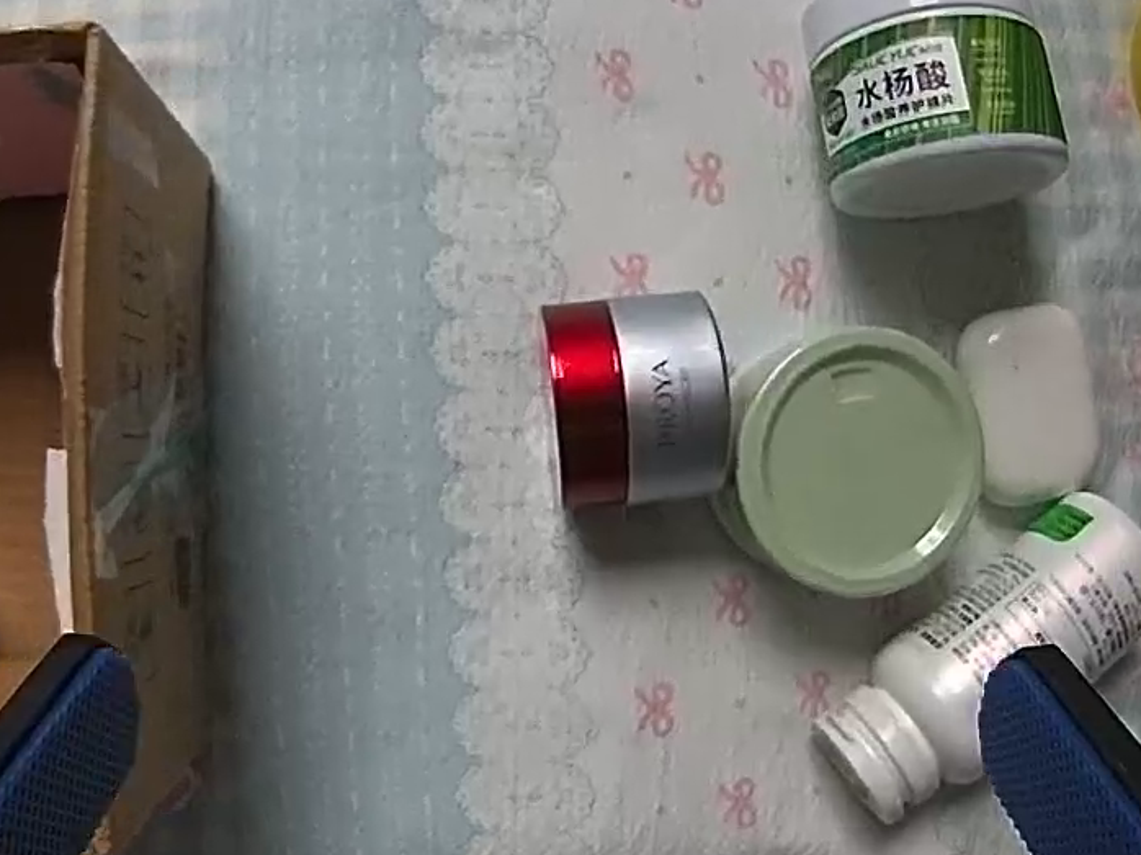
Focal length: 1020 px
Which item is narrower across in real life, the pale green round jar at x=860, y=460 or the red-lidded jar at x=639, y=422?
the red-lidded jar

What vertical direction in the picture is the green-labelled jar at x=942, y=87 from the pale green round jar at x=860, y=460, up or down?
up

Going by the image alone, is the red-lidded jar at x=639, y=422 on the right or the left of the green-labelled jar at x=942, y=87?
left

quick one: does the cardboard box at x=125, y=280 move right or left to get to the green-labelled jar at x=942, y=87?
right

Taking the cardboard box at x=125, y=280 as the fixed target, in which direction, right or left, must the pale green round jar at x=860, y=460 travel within the frame?
left

